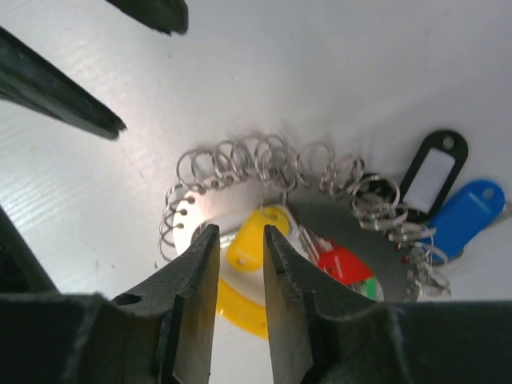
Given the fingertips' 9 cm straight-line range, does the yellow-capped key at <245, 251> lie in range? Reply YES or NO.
YES
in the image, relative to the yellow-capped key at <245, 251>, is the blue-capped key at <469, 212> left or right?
right
